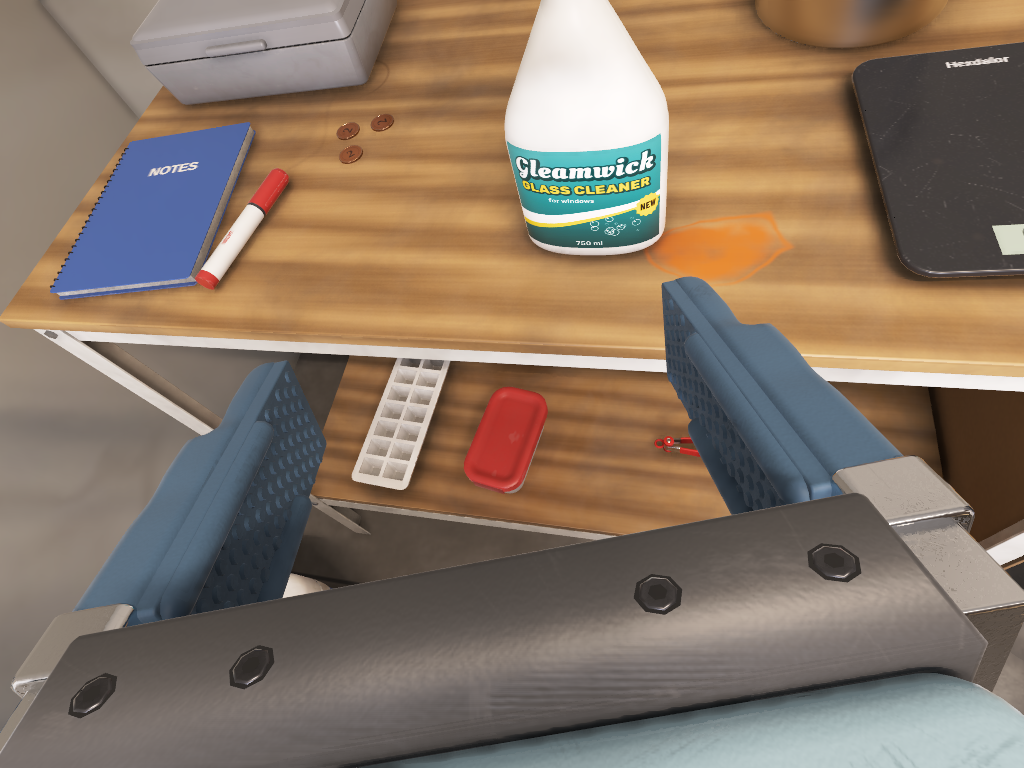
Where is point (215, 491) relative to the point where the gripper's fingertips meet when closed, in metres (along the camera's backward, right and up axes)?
(0.047, -0.047, -0.024)

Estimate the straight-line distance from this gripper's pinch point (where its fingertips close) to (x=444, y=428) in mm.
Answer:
881

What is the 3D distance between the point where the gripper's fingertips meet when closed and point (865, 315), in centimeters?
32.9

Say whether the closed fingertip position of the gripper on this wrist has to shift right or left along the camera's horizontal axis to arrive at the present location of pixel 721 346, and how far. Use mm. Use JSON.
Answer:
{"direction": "right", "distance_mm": 48}

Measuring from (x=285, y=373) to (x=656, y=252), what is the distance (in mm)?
349

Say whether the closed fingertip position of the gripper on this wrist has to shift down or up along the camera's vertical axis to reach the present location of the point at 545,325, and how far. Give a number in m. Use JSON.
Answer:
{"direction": "up", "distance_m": 0.038}

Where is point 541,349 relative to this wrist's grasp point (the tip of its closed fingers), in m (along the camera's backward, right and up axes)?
(-0.271, 0.029, 0.021)

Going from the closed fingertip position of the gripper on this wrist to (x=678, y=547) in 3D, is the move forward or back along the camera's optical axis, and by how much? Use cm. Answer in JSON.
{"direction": "back", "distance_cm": 9.0}

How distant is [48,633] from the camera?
82 mm

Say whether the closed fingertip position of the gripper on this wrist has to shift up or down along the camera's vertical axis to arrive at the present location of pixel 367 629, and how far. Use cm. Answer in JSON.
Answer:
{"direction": "down", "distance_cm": 3.1}

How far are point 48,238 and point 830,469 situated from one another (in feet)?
3.650

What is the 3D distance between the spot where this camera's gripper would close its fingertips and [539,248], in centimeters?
32.8

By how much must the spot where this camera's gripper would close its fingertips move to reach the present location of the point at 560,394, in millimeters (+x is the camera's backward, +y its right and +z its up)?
(-858, 92, -23)

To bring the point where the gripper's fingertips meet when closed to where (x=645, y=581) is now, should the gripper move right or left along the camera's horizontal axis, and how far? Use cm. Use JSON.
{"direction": "right", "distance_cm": 2.1}

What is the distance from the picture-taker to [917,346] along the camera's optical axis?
36.1cm

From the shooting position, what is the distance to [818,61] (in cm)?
50.4

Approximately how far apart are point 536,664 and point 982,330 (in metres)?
0.421

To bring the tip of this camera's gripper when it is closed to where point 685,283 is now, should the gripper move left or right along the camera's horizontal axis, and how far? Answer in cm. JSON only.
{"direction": "right", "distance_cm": 4.9}

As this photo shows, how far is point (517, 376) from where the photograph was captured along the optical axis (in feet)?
3.432

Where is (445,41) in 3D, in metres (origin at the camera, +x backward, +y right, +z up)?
(-0.637, -0.073, 0.374)
